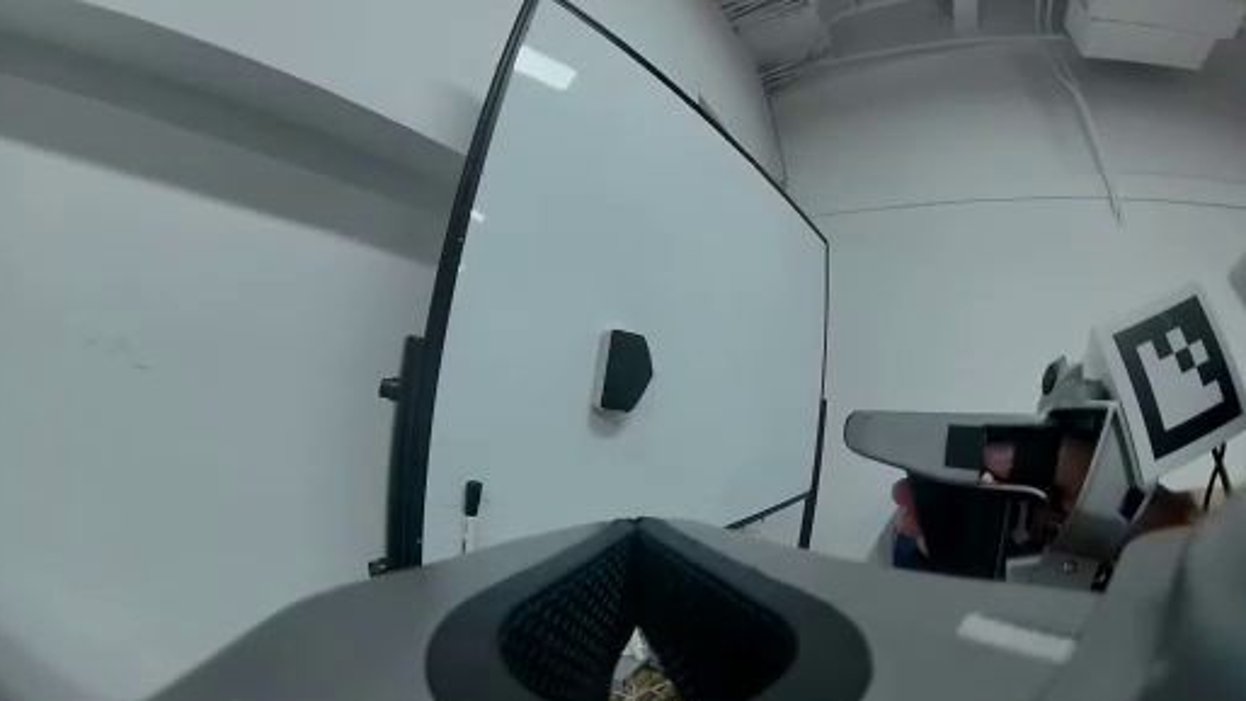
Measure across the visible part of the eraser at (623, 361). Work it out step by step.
Real size ≈ 11.6 cm
Opposite edges: (623, 331), (623, 413)
Apparent size = 413 - 331 = 82 px
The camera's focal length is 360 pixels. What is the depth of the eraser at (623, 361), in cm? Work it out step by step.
Depth = focal length × real size / apparent size = 360 × 11.6 / 82 = 50.9 cm
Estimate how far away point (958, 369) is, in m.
1.40
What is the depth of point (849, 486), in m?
1.55
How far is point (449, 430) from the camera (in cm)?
37.0
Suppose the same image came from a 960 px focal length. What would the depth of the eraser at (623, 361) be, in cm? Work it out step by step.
Depth = focal length × real size / apparent size = 960 × 11.6 / 82 = 135.8 cm
